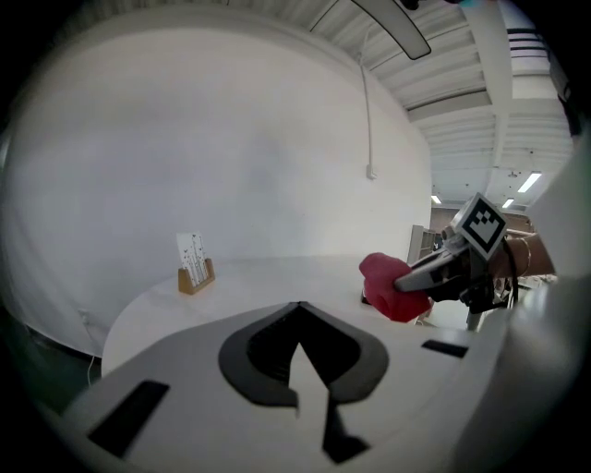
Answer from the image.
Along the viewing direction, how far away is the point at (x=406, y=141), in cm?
Close to 103.7 centimeters.

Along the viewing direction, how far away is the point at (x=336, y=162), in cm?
Close to 70.4 centimeters.

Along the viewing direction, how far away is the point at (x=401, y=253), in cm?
Close to 115.1 centimeters.

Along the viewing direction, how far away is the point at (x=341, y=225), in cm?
Close to 77.2 centimeters.

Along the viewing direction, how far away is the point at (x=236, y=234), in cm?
Close to 54.1 centimeters.

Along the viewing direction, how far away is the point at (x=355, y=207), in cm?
Close to 80.0 centimeters.

